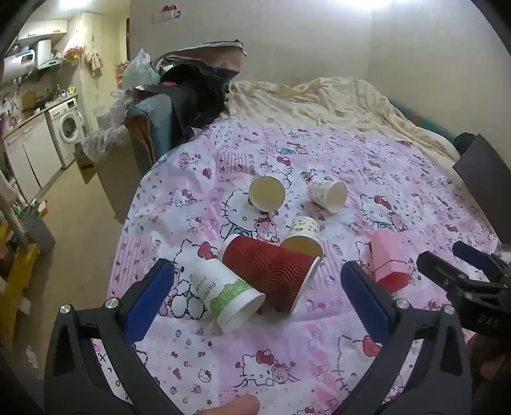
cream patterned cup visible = Yep.
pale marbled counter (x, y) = Can't see any pale marbled counter.
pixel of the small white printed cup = (327, 193)
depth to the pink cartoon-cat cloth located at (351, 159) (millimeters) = 592
